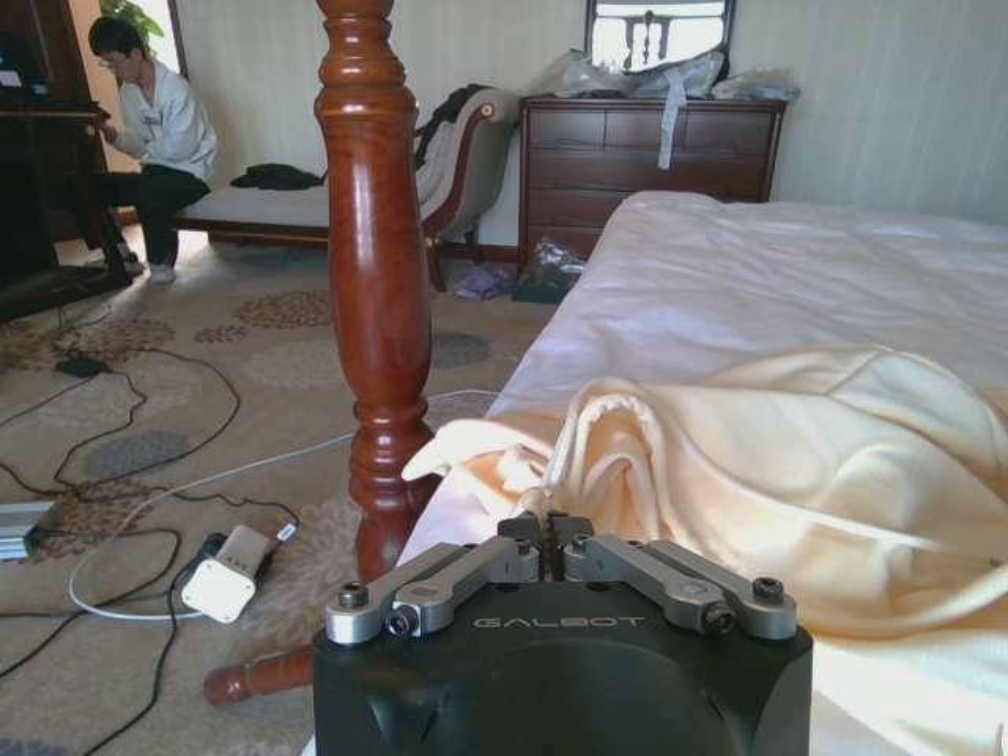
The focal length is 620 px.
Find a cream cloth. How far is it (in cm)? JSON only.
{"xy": [841, 471], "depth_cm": 26.9}
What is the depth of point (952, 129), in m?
2.936
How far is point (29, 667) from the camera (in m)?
0.983
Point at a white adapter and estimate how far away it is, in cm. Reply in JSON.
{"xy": [218, 589], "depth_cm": 105.0}
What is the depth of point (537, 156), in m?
2.957
